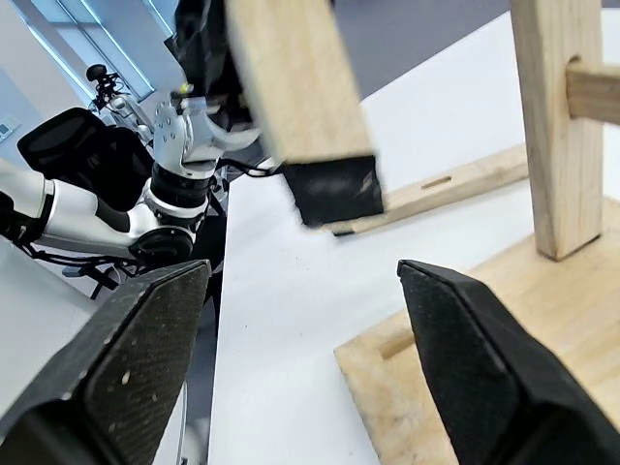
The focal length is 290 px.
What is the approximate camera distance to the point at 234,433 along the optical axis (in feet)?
0.85

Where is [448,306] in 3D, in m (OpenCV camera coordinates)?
(0.033, 0.013, 0.068)

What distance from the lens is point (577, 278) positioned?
7.48 inches

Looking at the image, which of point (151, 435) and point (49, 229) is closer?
point (151, 435)

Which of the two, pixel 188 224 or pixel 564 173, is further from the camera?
pixel 188 224

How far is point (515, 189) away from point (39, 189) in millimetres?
471

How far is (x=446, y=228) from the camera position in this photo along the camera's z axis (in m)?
0.30

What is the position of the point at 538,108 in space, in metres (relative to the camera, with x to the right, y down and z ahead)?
(0.126, -0.077, 0.160)

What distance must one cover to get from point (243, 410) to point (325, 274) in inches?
6.20

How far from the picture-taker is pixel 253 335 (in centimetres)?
33.0

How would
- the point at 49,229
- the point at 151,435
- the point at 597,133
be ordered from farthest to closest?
the point at 49,229 → the point at 597,133 → the point at 151,435

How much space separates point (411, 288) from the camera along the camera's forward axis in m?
0.09

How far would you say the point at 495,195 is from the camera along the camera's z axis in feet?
0.96

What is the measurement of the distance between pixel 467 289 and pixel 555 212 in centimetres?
17.3

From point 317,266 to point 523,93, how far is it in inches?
9.52

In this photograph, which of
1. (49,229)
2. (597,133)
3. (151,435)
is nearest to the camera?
(151,435)

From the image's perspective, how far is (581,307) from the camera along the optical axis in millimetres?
178

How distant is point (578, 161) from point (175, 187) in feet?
1.20

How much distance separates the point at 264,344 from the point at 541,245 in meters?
0.26

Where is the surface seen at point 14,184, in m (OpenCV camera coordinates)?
(-0.280, -0.064, 0.279)

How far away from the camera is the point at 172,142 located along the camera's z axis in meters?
0.31

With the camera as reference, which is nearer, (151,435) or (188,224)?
(151,435)

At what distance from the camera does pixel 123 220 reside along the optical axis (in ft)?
1.16
